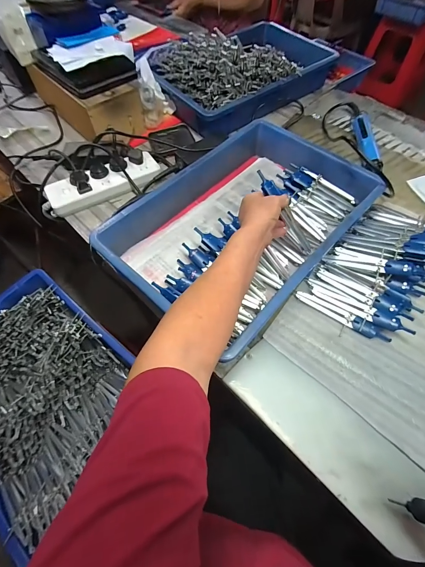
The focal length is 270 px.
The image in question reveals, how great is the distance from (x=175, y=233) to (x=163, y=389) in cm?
35.7

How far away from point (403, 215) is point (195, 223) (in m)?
0.39

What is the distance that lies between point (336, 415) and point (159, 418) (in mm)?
267

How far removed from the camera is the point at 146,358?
242 mm

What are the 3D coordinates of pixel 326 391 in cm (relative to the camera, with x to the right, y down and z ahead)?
(15.3, 14.5, 37.0)

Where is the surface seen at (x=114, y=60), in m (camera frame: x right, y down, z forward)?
(-0.208, -0.475, 0.582)

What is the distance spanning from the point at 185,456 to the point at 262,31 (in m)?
1.12

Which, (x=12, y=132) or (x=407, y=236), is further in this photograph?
(x=12, y=132)

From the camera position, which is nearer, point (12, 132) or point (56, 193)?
point (56, 193)

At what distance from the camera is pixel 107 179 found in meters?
0.56

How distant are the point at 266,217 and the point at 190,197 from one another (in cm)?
23.5

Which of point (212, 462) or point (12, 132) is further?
point (12, 132)

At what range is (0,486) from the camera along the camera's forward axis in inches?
16.85

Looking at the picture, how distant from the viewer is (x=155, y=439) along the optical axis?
0.17 m

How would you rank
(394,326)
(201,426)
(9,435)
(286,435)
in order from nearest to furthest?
(201,426), (286,435), (394,326), (9,435)

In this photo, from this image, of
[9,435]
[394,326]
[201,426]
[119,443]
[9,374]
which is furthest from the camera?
[9,374]

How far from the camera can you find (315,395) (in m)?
0.36

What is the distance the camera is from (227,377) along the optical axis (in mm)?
386

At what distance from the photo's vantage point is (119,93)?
60.7 centimetres

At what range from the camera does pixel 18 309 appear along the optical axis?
0.52 m

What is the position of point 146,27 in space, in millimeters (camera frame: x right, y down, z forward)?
(-249, -966, 1034)

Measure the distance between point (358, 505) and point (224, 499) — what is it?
0.690ft

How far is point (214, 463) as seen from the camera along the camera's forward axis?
0.46 metres
